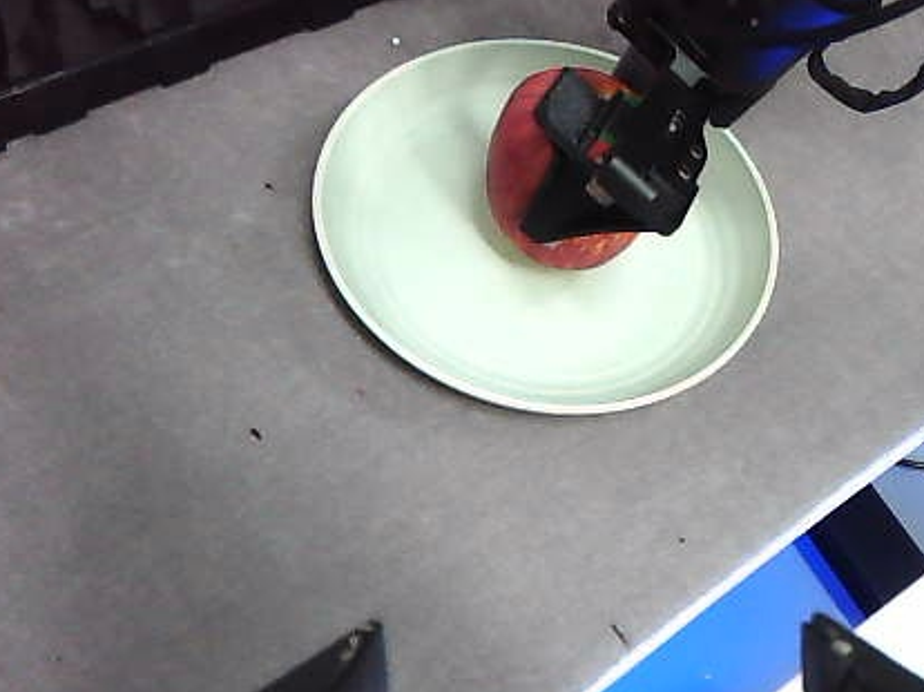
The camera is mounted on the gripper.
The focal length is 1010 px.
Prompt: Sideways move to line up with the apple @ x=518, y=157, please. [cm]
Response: Left by 3.1 cm

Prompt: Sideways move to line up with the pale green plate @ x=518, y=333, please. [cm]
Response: Left by 3.3 cm

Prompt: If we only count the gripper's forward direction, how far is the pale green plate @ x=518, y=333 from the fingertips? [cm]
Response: 30.4 cm

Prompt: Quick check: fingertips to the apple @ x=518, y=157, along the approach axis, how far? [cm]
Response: 29.8 cm

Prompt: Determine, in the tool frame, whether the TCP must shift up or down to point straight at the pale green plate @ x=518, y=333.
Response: Down

